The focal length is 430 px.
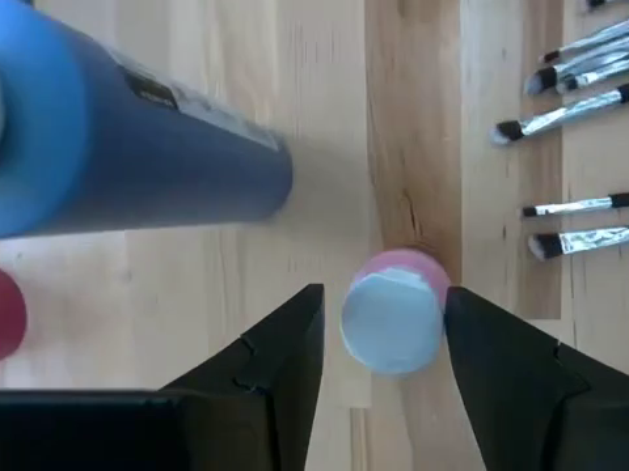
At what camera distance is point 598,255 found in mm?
180

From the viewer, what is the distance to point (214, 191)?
143mm

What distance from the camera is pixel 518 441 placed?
67 millimetres

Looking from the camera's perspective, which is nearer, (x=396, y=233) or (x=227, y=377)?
(x=227, y=377)

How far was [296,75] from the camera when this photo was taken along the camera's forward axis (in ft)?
0.696

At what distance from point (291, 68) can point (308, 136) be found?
0.035 m

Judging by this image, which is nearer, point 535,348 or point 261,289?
point 535,348

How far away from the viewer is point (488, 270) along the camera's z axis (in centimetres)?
19.3

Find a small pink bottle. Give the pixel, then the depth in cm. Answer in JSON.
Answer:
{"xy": [393, 314], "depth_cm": 10.4}

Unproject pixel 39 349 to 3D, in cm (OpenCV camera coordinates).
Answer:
(-16.1, 6.8, 26.0)

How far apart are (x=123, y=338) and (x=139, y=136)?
178mm

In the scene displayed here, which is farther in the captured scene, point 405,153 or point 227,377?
point 405,153

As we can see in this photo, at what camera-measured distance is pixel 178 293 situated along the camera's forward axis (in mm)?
235

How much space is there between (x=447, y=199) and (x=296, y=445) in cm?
14.6

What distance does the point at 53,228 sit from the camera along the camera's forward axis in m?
0.095

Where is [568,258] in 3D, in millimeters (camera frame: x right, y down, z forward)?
(115, 10, 183)

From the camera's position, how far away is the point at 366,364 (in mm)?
109

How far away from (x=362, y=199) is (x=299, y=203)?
32mm
